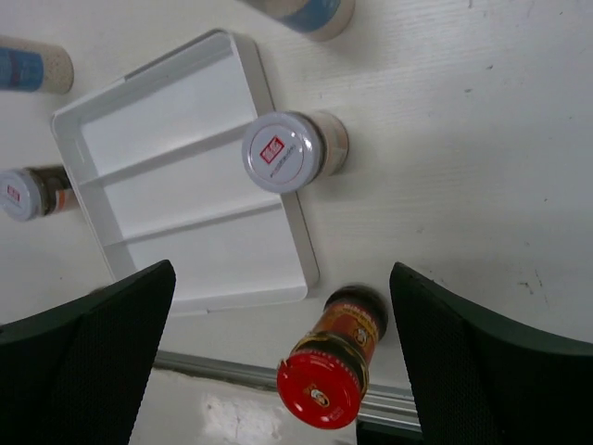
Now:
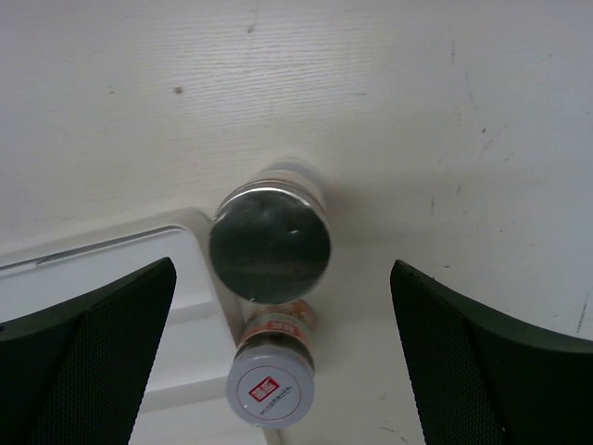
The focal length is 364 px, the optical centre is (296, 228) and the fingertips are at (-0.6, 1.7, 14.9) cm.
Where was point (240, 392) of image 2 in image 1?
[252, 154]
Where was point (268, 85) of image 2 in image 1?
out of view
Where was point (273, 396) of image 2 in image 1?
[280, 157]
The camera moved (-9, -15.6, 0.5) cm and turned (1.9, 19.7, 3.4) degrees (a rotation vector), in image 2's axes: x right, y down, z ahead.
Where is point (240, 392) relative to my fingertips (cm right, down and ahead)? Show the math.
Same point in image 1: (252, 154)
Lens distortion: small
Corrected for the turn = (252, 154) rotated by (-1.9, -19.7, -3.4) degrees = (110, 166)
Parallax in y = 166 - 392 = -226 px
Pixels from centre = 166 - 228 = -62 px
Depth = (focal length * move down - pixels from centre * move ahead) / parallax = (364 * (-15.6) - (-62) * 0.5) / (-226) = (-5678.4 - (-31)) / (-226) = -5647.4 / (-226) = 25.0 cm
Right of the camera = (x - centre x) * depth / focal length = (240 - 296) * 25.0 / 364 = -3.8 cm
Down from the camera = (y - centre y) * depth / focal length = (392 - 228) * 25.0 / 364 = 11.3 cm
From the fingertips = (right, down, depth) - fingertips = (-3.8, 11.3, 25.0) - (-0.6, 1.7, 14.9) = (-3.2, 9.6, 10.1) cm
Between the fingers? no
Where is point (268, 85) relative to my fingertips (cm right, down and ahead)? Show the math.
Same point in image 1: out of view, so can't triangulate
Depth ≈ 28.5 cm
Right of the camera = (x - centre x) * depth / focal length = (268 - 296) * 28.5 / 364 = -2.2 cm
Down from the camera = (y - centre y) * depth / focal length = (85 - 228) * 28.5 / 364 = -11.2 cm
From the fingertips = (right, down, depth) - fingertips = (-2.2, -11.2, 28.5) - (-0.6, 1.7, 14.9) = (-1.6, -12.9, 13.6) cm
Between the fingers? no
